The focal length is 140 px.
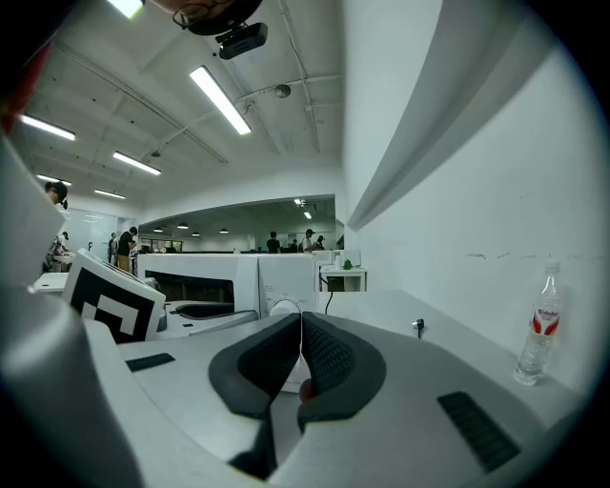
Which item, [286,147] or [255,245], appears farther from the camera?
[255,245]

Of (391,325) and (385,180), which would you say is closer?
(391,325)

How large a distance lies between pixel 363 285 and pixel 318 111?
2.539 meters

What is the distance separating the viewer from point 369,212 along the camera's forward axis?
1.544 m

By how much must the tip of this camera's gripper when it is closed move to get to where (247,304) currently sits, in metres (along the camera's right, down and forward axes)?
(-0.073, 0.036, 0.083)

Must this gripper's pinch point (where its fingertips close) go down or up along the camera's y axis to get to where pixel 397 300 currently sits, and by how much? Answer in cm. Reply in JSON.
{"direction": "down", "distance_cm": 25.5}

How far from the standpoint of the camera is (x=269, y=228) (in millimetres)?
4435

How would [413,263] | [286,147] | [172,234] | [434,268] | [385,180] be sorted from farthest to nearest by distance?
[172,234]
[286,147]
[385,180]
[413,263]
[434,268]

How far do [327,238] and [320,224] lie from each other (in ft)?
1.605

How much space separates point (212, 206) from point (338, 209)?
3022 mm

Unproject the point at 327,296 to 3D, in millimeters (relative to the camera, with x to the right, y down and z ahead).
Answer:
(148, 340, 860)

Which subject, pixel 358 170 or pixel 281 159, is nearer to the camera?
pixel 358 170

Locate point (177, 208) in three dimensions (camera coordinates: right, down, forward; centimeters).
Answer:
(-379.8, -102.6, 350.4)

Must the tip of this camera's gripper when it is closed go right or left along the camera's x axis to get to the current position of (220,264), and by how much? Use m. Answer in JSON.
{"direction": "left", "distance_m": 0.125}

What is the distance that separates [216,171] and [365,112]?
384.5cm

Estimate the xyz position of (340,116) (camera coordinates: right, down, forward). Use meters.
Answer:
(0.570, -1.929, 1.778)

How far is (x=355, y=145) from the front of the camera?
4.064ft

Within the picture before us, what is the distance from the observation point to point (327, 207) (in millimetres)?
4450

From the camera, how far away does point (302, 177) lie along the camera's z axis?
2796mm

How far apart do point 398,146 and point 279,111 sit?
88.10 inches

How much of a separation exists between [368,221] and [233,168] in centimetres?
334.6

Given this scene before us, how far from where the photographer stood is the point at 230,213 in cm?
436.3

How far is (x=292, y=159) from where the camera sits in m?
2.867

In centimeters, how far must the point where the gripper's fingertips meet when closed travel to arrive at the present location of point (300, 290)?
9.0

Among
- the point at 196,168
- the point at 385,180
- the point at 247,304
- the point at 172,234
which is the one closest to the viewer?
the point at 247,304

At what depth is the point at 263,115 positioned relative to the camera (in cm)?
189.5

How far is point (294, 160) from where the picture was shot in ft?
9.367
